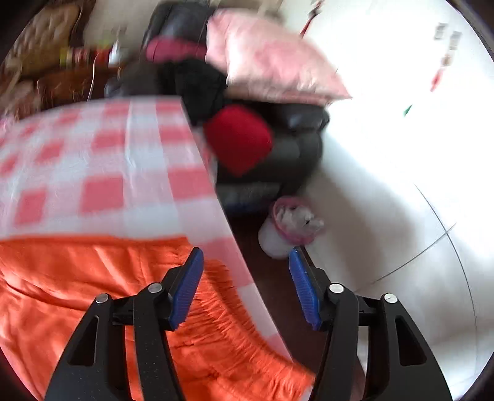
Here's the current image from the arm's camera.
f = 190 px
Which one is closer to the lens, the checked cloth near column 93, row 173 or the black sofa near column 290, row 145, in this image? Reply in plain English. The nearer to the camera, of the checked cloth near column 93, row 173 and the black sofa near column 290, row 145, is the checked cloth.
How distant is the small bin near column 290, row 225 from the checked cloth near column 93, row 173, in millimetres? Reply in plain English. The checked cloth near column 93, row 173 and the small bin near column 290, row 225 sit about 735mm from each other.
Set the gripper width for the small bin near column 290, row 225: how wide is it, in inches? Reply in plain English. To fit around the small bin near column 290, row 225, the fingers should spread 8.5in.
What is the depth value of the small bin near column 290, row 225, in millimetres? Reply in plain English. The small bin near column 290, row 225 lies at roughly 797mm from the camera.
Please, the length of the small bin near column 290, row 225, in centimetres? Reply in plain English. The longest measurement of the small bin near column 290, row 225 is around 31.8cm.
